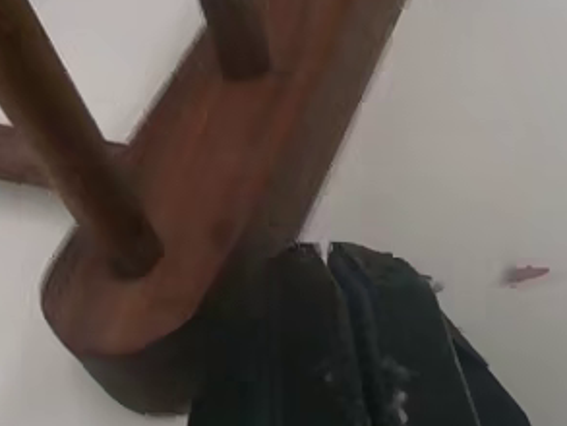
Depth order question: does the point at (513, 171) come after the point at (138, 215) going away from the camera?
Yes.
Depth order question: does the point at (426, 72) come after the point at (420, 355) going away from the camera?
Yes.
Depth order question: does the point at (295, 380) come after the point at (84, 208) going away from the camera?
No.
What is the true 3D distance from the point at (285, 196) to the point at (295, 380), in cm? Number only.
4.4
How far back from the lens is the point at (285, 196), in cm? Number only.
10.8
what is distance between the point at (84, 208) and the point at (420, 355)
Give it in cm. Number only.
4.4
